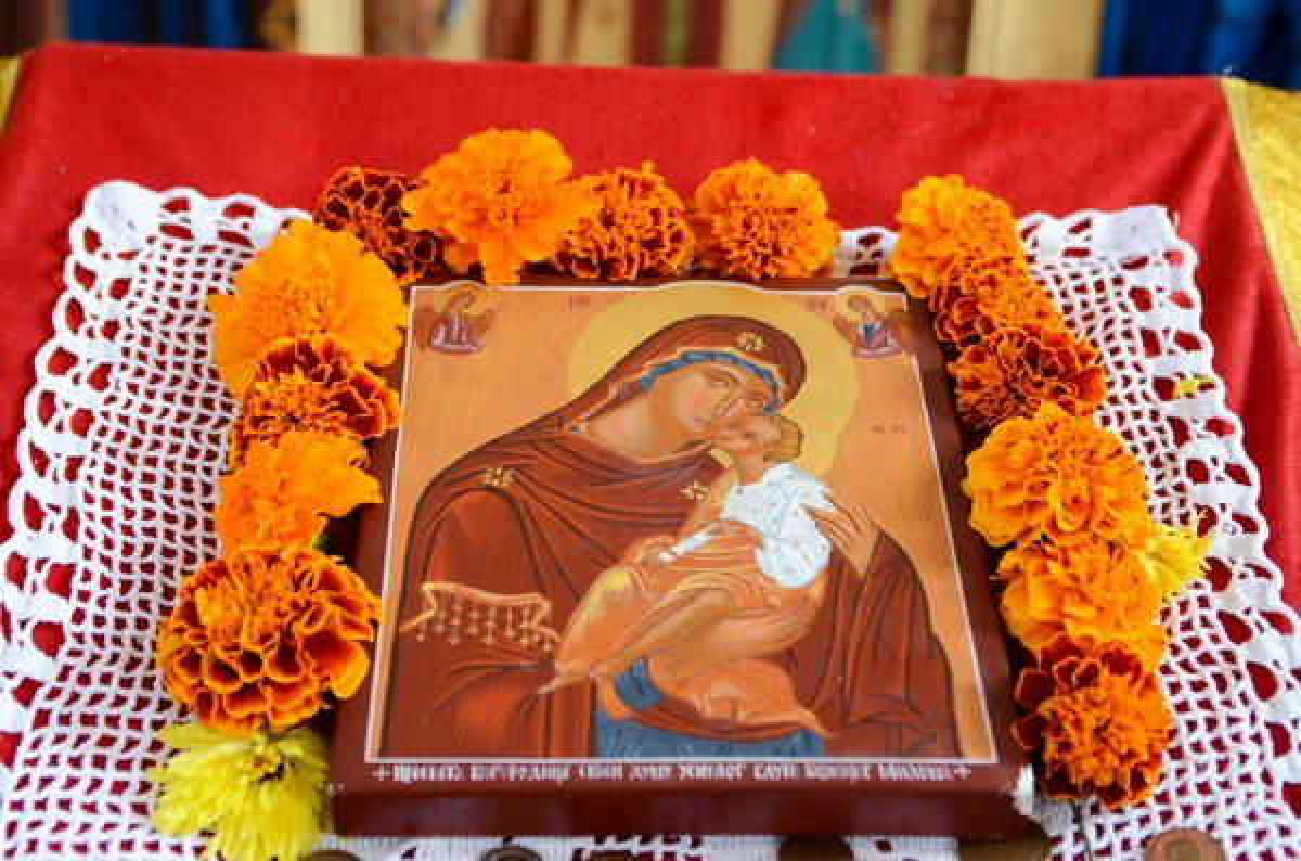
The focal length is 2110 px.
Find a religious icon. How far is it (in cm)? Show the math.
Location: (671, 567)
Endpoints: (371, 580), (983, 547)
Size in pixels = √((983 - 371)² + (580 - 547)²) = 613 px
Real size ≈ 19.5 cm
Depth = focal length · real size / size in pixels = 2110 · 19.5 / 613 = 67.1 cm
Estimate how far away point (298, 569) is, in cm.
64.2
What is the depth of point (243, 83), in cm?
84.1
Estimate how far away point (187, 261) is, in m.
0.78
